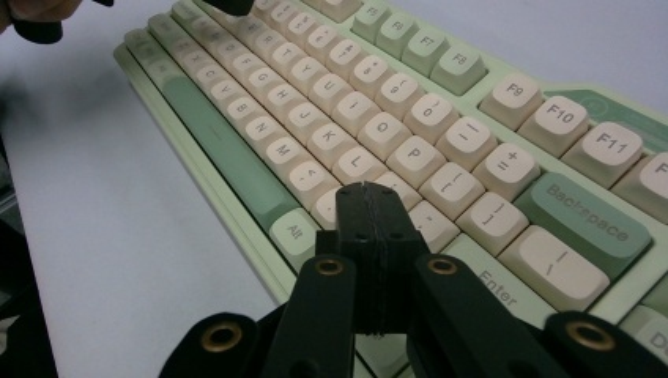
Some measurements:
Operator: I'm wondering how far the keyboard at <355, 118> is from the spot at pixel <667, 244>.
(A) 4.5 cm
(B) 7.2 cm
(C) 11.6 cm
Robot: C
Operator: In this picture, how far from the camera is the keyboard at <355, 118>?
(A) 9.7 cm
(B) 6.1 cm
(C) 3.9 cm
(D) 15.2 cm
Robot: D
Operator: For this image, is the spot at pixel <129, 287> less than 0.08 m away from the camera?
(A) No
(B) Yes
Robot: A
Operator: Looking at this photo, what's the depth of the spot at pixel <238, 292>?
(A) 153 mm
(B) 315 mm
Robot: A
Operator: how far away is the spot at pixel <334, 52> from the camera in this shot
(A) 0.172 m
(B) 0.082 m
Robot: A
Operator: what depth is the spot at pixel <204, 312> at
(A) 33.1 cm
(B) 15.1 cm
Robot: B
